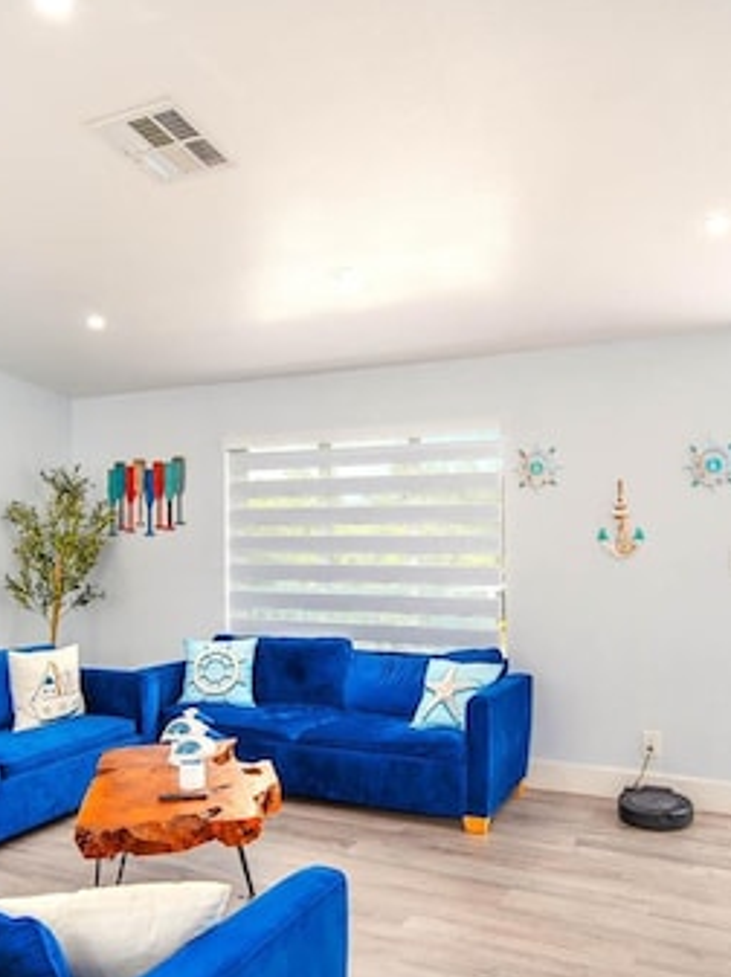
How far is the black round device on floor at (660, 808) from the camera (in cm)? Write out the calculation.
Opposite edges: (616, 804), (695, 812)
True span ≈ 36.9 cm
Span in pixels = √((695 − 616)² + (812 − 804)²) = 79 px
Focal length ≈ 810 px
Distance from the camera = focal length × true span / span in pixels = 810 × 36.9 / 79 = 378.3 cm
